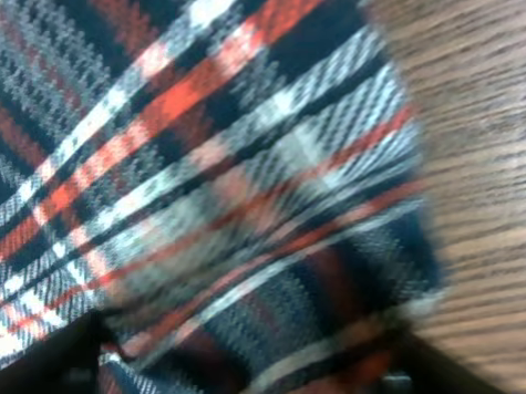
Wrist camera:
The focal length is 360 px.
right shift needed to reach the plaid cloth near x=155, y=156? Answer yes or no.

No

How far is the plaid cloth displaced vertically from the end effector's aim, in the end effector frame?

Up 50 millimetres

